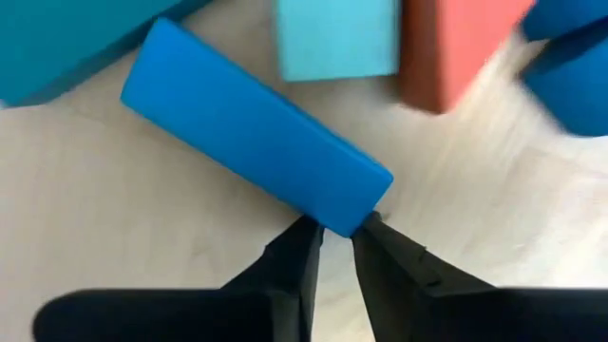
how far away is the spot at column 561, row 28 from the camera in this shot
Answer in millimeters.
The depth is 84 mm.
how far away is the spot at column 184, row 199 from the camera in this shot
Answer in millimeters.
The depth is 103 mm.
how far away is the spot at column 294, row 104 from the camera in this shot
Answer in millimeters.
The depth is 93 mm.
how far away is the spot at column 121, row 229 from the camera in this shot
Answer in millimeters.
The depth is 106 mm.
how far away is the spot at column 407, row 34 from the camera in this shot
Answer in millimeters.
The depth is 78 mm.
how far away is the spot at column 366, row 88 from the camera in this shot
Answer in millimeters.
The depth is 92 mm.
